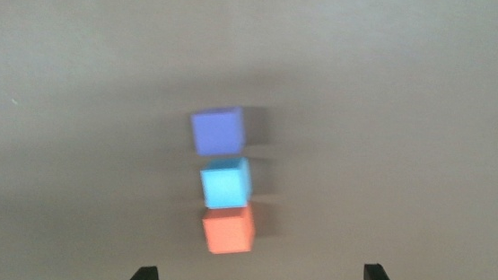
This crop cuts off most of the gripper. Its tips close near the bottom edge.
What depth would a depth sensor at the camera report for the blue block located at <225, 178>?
53.6 cm
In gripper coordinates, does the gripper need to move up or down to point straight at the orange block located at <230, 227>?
down
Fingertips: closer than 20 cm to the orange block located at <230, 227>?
no
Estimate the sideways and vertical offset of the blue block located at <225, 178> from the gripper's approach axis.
left 7.7 cm, down 3.6 cm
